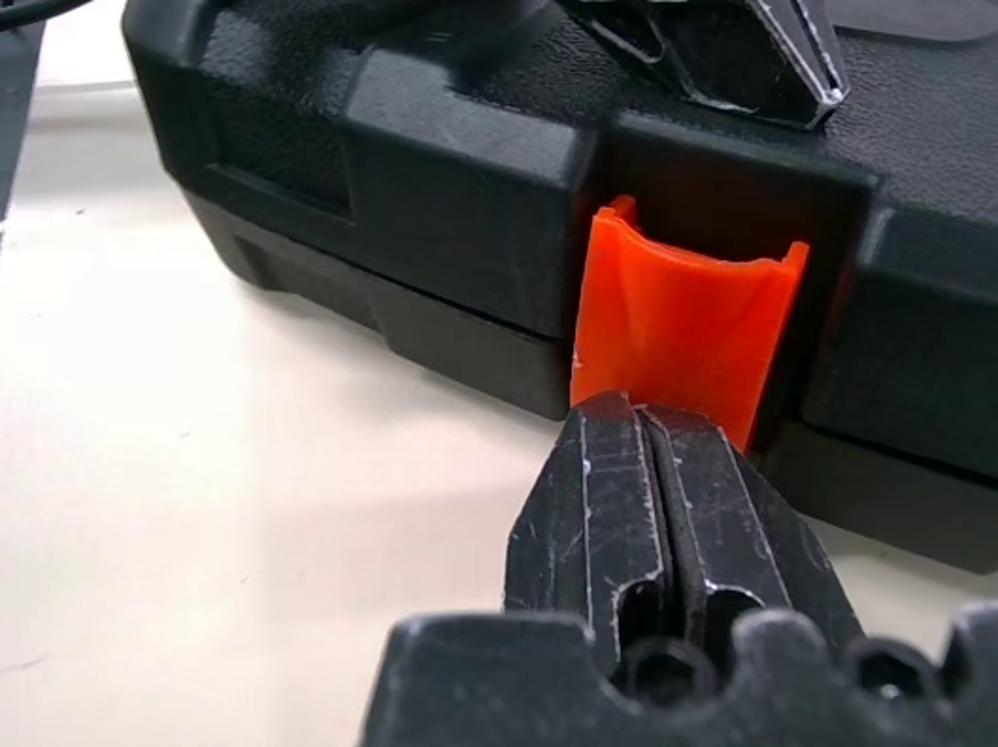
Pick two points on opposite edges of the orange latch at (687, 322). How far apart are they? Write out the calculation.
True span ≈ 2.7 cm
Edges: (579, 293), (776, 347)
Span in pixels = √((776 − 579)² + (347 − 293)²) = 204 px
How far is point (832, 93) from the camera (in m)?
0.097
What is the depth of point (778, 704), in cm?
4.6
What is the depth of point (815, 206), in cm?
9.2
